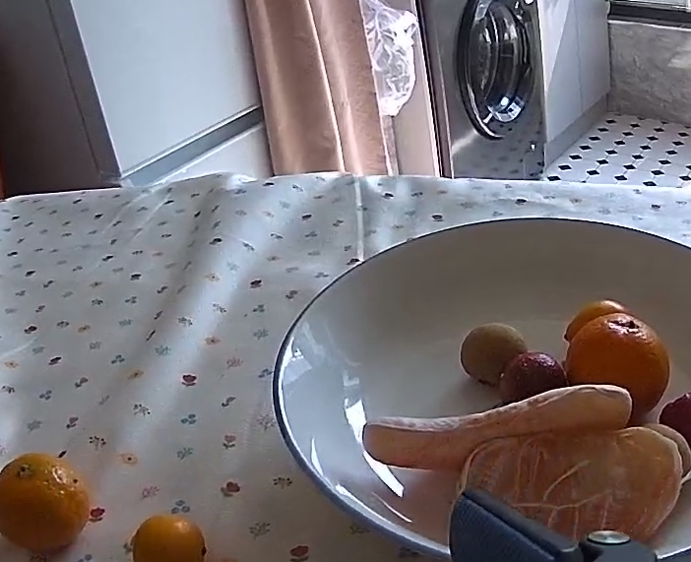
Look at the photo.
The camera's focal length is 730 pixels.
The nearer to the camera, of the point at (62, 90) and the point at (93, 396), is the point at (93, 396).
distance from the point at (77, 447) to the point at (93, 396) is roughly 4 centimetres
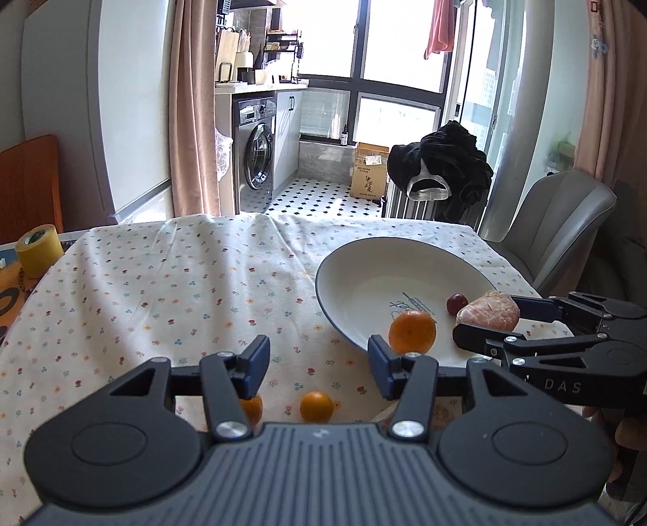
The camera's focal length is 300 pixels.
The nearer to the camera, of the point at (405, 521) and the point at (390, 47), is the point at (405, 521).
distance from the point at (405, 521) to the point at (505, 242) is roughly 134 centimetres
